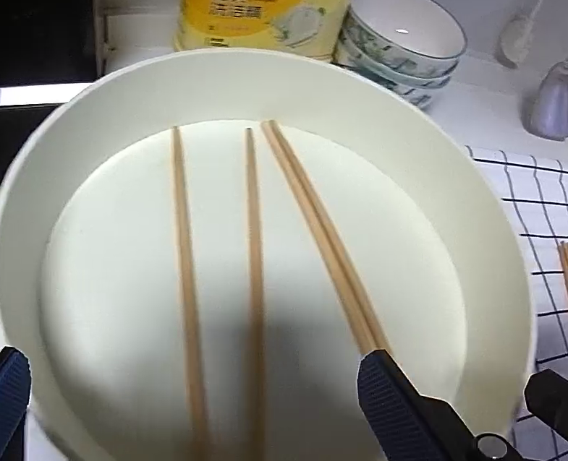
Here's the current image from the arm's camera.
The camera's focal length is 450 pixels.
### Is it the case that the round cream-white plate seen at (484, 254) lies farther from the camera than the surface at (286, 421)? Write 1 for yes and 0 for no.
1

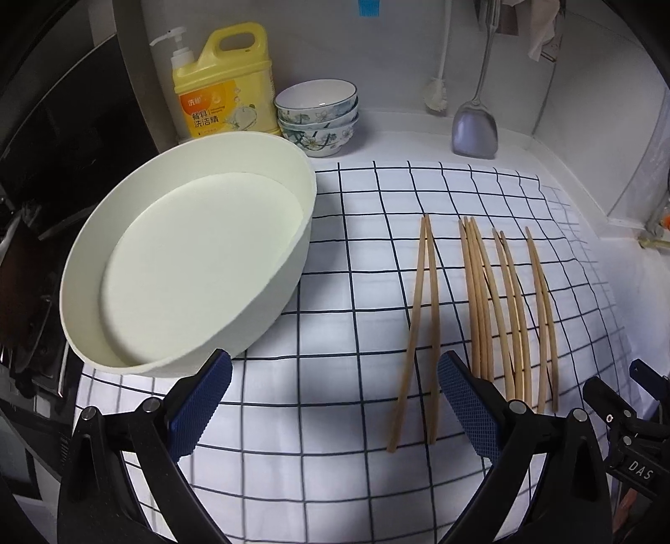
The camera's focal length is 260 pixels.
### Is it the case that the surface at (476, 259) lies farther from the camera than the surface at (327, 206)? Write 1 for yes and 0 for no.
0

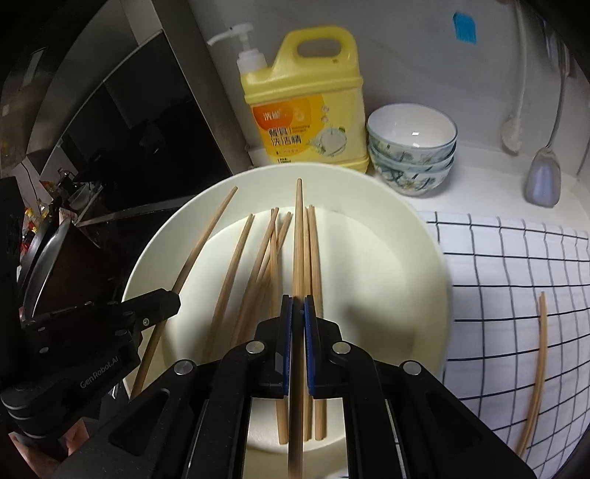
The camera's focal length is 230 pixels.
### Is it the case that the yellow detergent bottle seen at (306, 99) lies farther from the camera than the cream deep plate seen at (424, 243)? Write 1 for yes and 0 for no.
1

